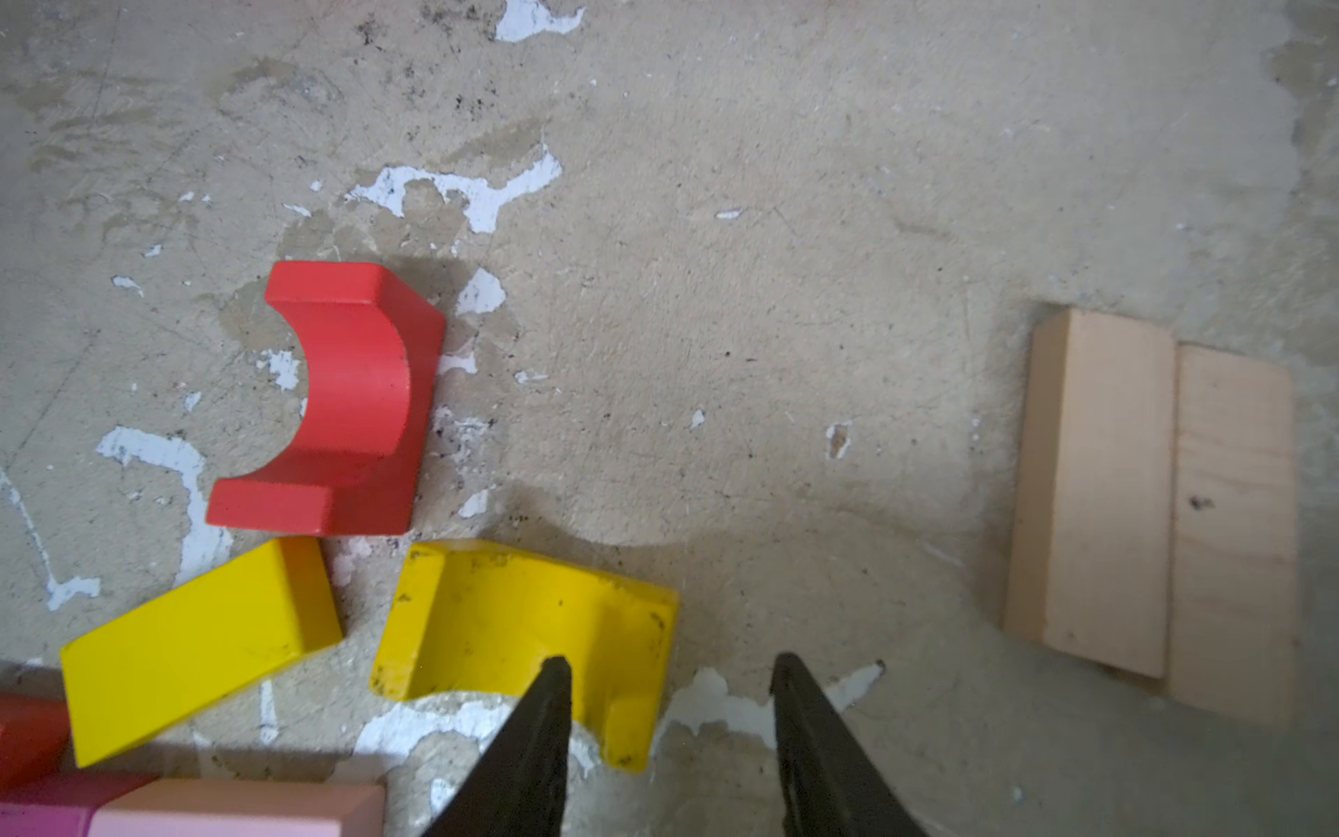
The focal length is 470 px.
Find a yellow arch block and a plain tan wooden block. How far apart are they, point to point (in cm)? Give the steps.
Yellow arch block: at (490, 608), depth: about 10.9 cm
Plain tan wooden block: at (1090, 556), depth: about 10.2 cm
Gap in the image plane: about 13.3 cm
Depth gap = 10.9 - 10.2 = 0.7 cm
Total distance = sqrt(gap in the image plane^2 + depth gap^2) = sqrt(13.3^2 + 0.7^2) = 13.3 cm
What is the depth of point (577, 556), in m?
0.126
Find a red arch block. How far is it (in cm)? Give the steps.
Location: (337, 486)
Opposite edges: (305, 534), (354, 263)
Apparent size = sqrt((354 - 305)^2 + (534 - 263)^2) = 275 px
Physical size: about 6.1 cm
Distance = focal length * physical size / apparent size = 470 * 6.1 / 275 = 10.4 cm
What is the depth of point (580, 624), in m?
0.108
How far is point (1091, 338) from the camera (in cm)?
11.3
